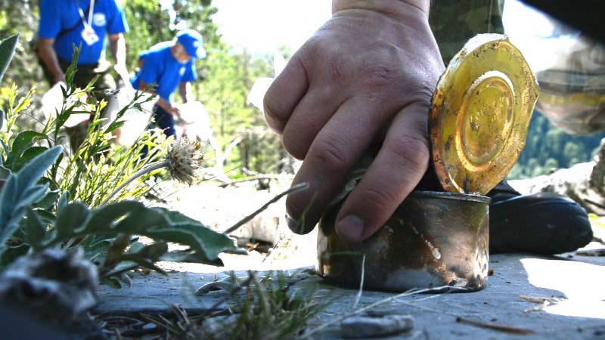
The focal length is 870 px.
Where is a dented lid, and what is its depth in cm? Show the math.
Location: (482, 114)
Opposite edges: (463, 193), (500, 35)
Size in the image = sqrt((500 - 463)^2 + (193 - 35)^2) = 162 px
Physical size: about 10.1 cm
Depth = focal length * physical size / size in the image = 870 * 10.1 / 162 = 54.2 cm
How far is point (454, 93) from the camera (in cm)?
51.6
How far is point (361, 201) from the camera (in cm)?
50.7
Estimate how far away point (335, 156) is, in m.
0.521
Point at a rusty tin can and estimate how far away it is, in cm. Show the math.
Location: (463, 174)
Opposite edges: (386, 288), (519, 52)
Size in the image = sqrt((519 - 386)^2 + (288 - 52)^2) = 271 px
Physical size: about 16.5 cm
Depth = focal length * physical size / size in the image = 870 * 16.5 / 271 = 53.0 cm
